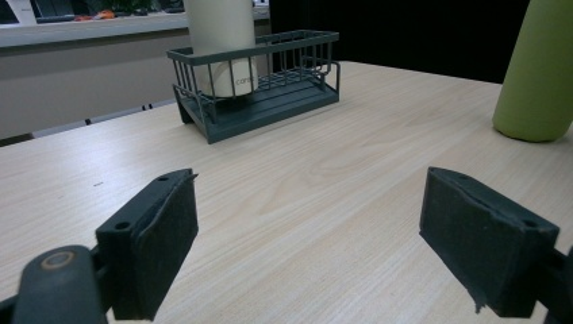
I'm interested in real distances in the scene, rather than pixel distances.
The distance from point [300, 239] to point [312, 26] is 157 centimetres.
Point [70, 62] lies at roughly 127 centimetres from the camera.
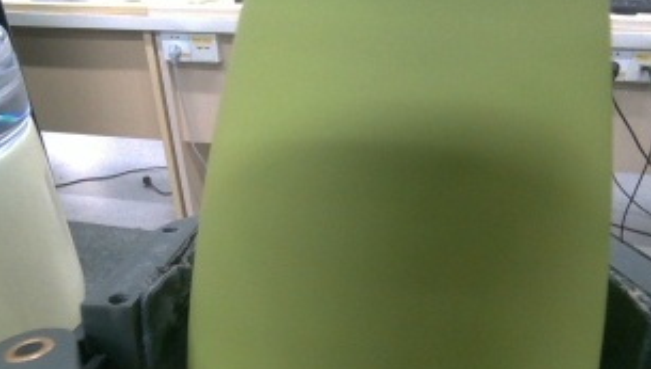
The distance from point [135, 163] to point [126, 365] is 224 centimetres.
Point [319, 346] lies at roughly 6 centimetres from the camera.
